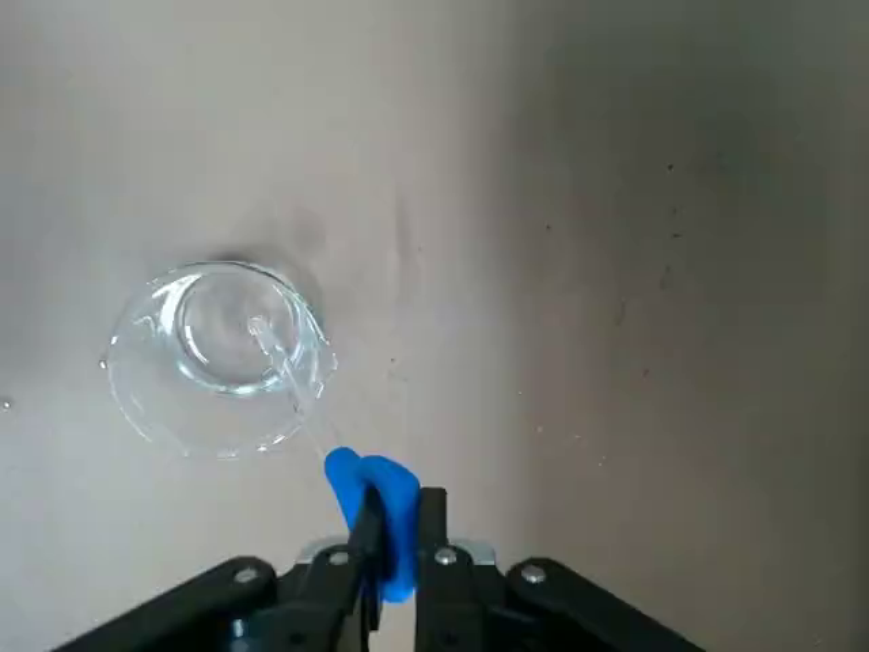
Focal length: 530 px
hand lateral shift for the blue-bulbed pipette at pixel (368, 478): 1 centimetre to the left
